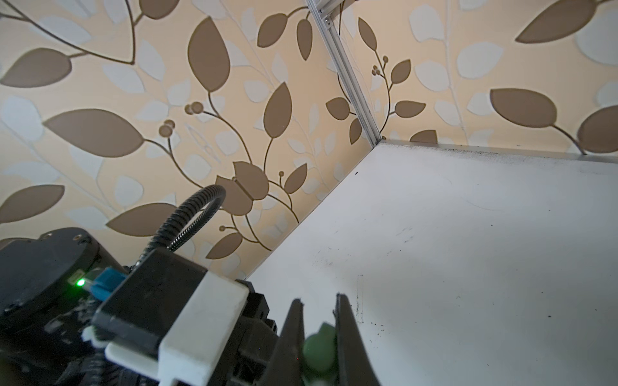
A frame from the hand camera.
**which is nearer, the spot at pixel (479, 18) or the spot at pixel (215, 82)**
the spot at pixel (479, 18)

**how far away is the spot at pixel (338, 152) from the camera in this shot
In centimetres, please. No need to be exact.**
78 cm

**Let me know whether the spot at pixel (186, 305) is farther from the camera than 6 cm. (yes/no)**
yes

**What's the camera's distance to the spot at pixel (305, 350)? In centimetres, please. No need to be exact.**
7 cm

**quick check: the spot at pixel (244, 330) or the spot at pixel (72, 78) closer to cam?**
the spot at pixel (244, 330)

